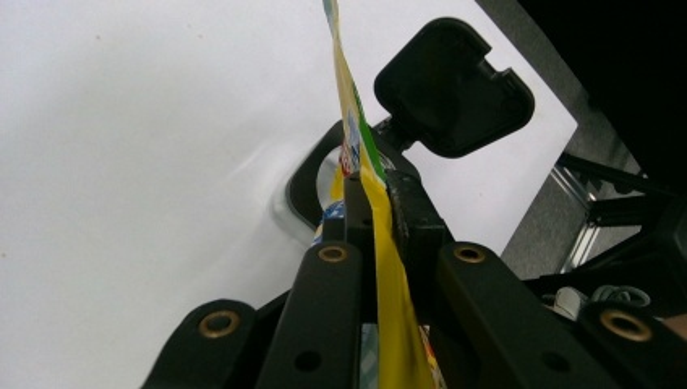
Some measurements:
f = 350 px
More than 10 cm between the camera and the black hinged cap at pixel <454, 86>? Reply YES or NO.
YES

More than 72 cm between the camera and point <491, 222>? Reply YES or NO.
NO

More than 10 cm between the camera and point <122, 300>? Reply YES or NO.
YES

More than 60 cm between the camera and point <132, 72>? Reply YES or NO.
NO

